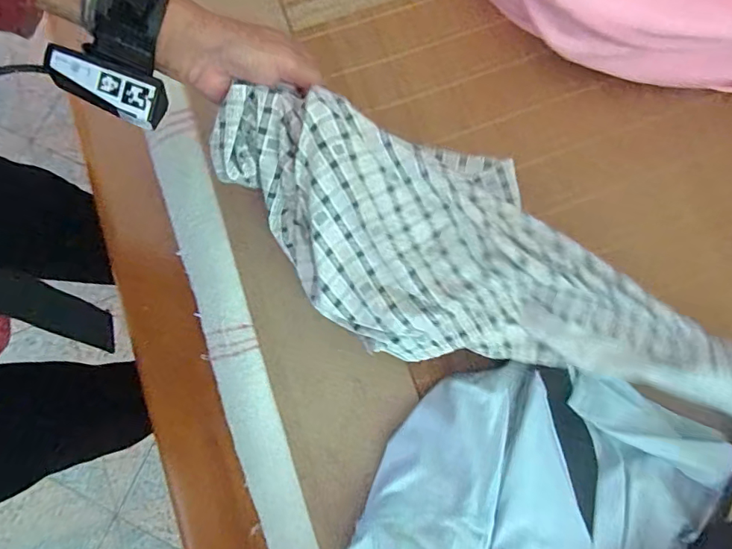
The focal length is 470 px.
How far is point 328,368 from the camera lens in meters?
0.40

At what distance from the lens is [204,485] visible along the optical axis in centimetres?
42.0

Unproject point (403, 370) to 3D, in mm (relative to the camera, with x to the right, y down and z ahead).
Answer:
(31, 79, 391)

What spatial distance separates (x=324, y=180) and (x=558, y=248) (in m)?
0.18

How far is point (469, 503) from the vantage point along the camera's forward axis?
1.087 feet

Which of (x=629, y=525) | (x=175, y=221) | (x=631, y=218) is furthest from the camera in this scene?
(x=175, y=221)

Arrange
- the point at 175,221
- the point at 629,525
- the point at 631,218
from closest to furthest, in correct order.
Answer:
the point at 629,525
the point at 631,218
the point at 175,221

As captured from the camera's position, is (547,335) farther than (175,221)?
No

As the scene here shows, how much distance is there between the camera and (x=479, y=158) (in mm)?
424

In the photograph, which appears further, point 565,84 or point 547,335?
point 565,84

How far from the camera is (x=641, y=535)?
1.058 ft

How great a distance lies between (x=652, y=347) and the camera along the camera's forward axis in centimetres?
32.5

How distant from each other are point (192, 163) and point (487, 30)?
0.31m

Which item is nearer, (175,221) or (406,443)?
(406,443)

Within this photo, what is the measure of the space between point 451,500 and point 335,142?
26.9 centimetres

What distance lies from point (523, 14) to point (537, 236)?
0.24 metres

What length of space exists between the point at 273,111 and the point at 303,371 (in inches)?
8.13

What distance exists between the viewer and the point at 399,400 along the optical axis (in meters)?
0.39

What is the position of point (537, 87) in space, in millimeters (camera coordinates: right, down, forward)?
(162, -176, 436)

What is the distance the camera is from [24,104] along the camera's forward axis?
1.04 meters

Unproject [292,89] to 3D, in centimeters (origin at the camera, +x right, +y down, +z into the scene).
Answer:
(-5.6, -14.2, 37.0)

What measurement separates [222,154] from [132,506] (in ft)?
2.72

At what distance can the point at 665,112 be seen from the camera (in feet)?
1.38
